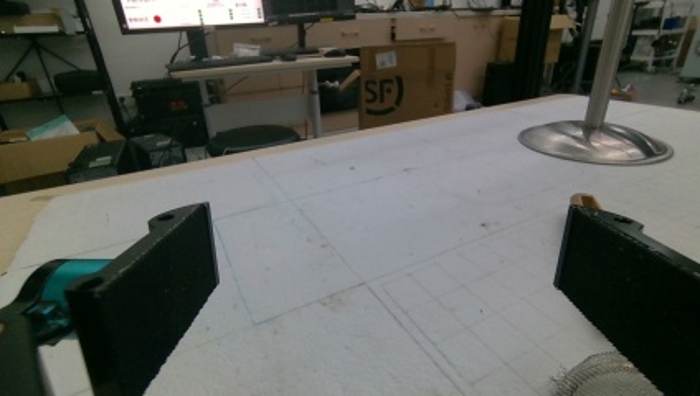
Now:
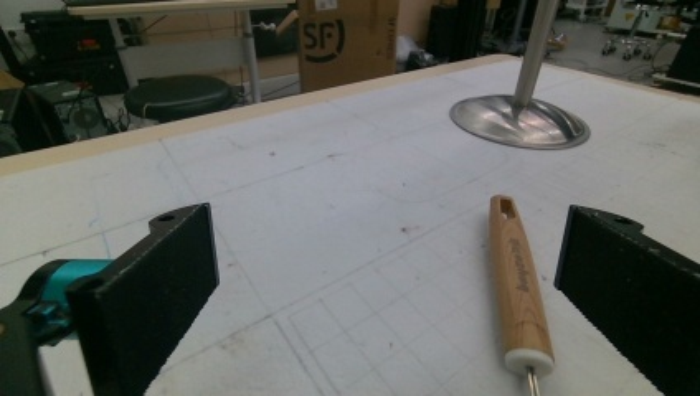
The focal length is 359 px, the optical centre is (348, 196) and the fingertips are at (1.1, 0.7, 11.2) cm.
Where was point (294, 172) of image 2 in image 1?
[374, 181]
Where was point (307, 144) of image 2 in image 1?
[383, 161]
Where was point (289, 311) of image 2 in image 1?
[381, 281]
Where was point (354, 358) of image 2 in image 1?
[446, 319]
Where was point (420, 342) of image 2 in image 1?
[510, 310]
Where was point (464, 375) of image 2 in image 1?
[559, 339]
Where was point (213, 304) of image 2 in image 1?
[311, 274]
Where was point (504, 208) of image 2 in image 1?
[585, 205]
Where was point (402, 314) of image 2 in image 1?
[489, 288]
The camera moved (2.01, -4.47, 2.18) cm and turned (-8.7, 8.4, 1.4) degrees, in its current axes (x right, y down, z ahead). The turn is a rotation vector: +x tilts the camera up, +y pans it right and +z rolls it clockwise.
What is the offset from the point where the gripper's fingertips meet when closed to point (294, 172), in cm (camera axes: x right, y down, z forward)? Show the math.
Same point in image 1: (374, 181)
Lens distortion: small
Without the rotation = (374, 181) rotated by (8.7, -8.4, -1.4) degrees = (320, 126)
Parallax in y = 126 − 172 = -46 px
Pixels from centre = 126 − 196 = -70 px
Depth = (focal length × move down − pixels from centre × move ahead) ÷ parallax = (359 × (-4.47) − (-70) × 2.18) ÷ (-46) = (-1604.73 − (-152.6)) ÷ (-46) = -1452.13 ÷ (-46) = 31.6 cm
Right of the camera = (x − centre x) × depth ÷ focal length = (294 − 348) × 31.6 ÷ 359 = -4.8 cm
Down from the camera = (y − centre y) × depth ÷ focal length = (172 − 196) × 31.6 ÷ 359 = -2.1 cm
From the fingertips = (right, down, depth) − fingertips = (-4.8, -2.1, 31.6) − (1.1, 0.7, 11.2) = (-5.9, -2.8, 20.4) cm
Is that point where the fingertips would close? no
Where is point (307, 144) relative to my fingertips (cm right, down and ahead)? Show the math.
Same point in image 1: (383, 161)
Lens distortion: small
Without the rotation = (383, 161) rotated by (8.7, -8.4, -1.4) degrees = (329, 105)
Parallax in y = 105 − 144 = -39 px
Pixels from centre = 105 − 196 = -91 px
Depth = (focal length × move down − pixels from centre × move ahead) ÷ parallax = (359 × (-4.47) − (-91) × 2.18) ÷ (-39) = (-1604.73 − (-198.38)) ÷ (-39) = -1406.35 ÷ (-39) = 36.1 cm
Right of the camera = (x − centre x) × depth ÷ focal length = (307 − 348) × 36.1 ÷ 359 = -4.1 cm
Down from the camera = (y − centre y) × depth ÷ focal length = (144 − 196) × 36.1 ÷ 359 = -5.2 cm
From the fingertips = (right, down, depth) − fingertips = (-4.1, -5.2, 36.1) − (1.1, 0.7, 11.2) = (-5.2, -5.9, 24.9) cm
Is that point where the fingertips would close? no
